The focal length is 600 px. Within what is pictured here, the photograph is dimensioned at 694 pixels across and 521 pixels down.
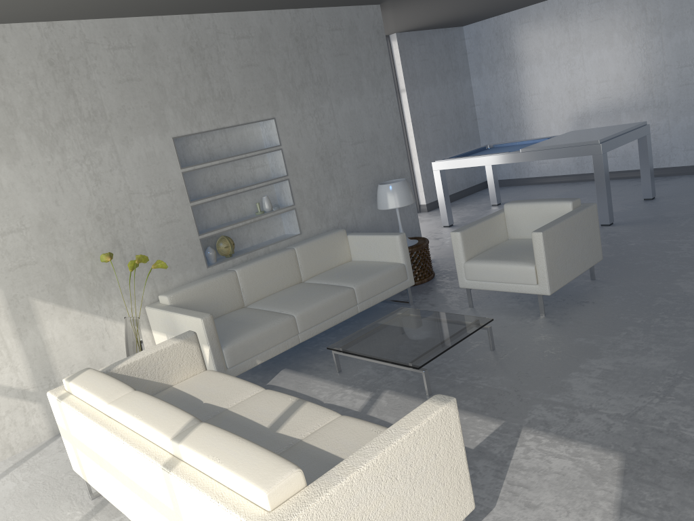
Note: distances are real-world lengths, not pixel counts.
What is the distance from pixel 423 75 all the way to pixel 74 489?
710 centimetres

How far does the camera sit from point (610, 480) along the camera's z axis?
2354 millimetres

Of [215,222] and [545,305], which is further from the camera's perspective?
[215,222]

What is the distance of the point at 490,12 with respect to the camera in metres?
8.11

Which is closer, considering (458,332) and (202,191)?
(458,332)

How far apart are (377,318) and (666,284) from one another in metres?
2.08

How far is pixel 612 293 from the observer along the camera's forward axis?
13.9 feet

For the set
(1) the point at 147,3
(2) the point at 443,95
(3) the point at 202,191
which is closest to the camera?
(1) the point at 147,3

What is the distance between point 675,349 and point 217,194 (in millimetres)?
3209

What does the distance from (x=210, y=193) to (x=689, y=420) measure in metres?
3.57

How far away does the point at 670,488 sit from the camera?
2.24m

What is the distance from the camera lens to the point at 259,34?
4770mm

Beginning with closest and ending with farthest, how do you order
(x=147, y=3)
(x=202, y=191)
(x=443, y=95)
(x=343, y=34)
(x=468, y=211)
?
(x=147, y=3)
(x=202, y=191)
(x=343, y=34)
(x=468, y=211)
(x=443, y=95)

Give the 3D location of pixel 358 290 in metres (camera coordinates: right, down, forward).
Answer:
(0.08, 0.22, 4.43)

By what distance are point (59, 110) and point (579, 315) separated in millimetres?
3605

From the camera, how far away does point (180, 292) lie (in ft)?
13.6

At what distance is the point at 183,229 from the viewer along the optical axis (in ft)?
14.4

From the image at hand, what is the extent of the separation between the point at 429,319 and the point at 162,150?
2.20 m

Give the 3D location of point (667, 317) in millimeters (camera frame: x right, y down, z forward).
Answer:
(1956, 349, 3664)

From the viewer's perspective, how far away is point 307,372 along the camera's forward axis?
157 inches

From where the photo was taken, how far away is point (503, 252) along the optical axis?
4.41m

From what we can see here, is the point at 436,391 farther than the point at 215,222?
No

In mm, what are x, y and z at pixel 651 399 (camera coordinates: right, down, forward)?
(1440, 658, 2841)
